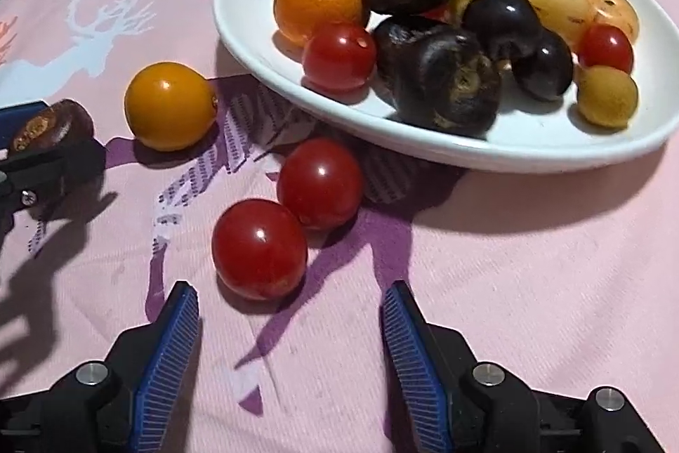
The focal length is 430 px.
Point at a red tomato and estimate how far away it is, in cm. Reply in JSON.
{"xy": [256, 237], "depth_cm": 12.3}
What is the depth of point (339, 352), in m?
0.124
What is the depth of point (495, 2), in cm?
14.0
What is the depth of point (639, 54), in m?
0.174
